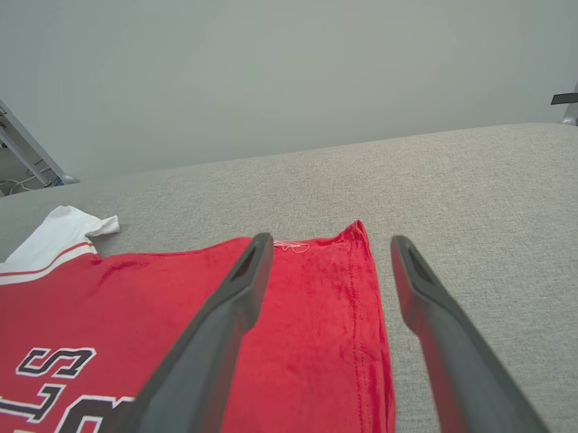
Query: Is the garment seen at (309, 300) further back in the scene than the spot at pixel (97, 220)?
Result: No.
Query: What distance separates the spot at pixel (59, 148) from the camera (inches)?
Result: It's about 30in away.
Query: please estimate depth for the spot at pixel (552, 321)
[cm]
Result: Approximately 17cm.
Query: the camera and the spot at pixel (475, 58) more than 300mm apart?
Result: Yes.
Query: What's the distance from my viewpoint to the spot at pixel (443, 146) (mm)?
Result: 348mm from the camera.
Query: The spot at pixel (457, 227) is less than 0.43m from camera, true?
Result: Yes.
